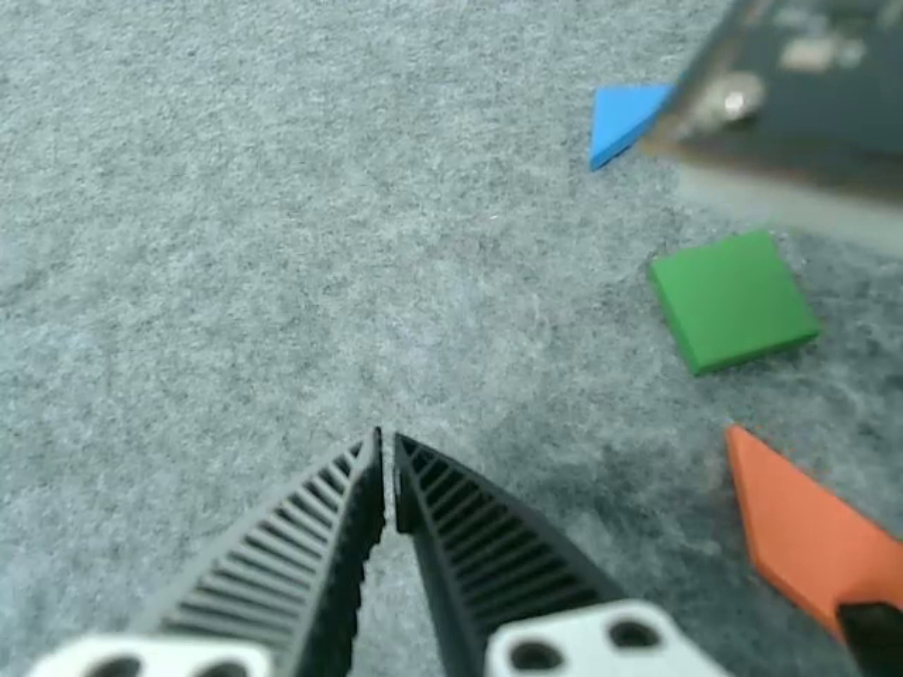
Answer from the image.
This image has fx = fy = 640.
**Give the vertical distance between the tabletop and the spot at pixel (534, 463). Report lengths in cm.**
Approximately 0.0 cm

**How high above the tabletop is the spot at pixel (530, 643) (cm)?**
Approximately 9.8 cm

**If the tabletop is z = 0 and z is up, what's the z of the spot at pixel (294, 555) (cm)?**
Approximately 8.7 cm

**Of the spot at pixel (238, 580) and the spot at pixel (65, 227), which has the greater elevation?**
The spot at pixel (238, 580)

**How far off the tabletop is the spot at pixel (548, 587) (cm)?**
Approximately 8.6 cm

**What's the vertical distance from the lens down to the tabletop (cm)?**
Approximately 17.6 cm

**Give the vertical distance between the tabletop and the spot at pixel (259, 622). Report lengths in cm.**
Approximately 9.5 cm

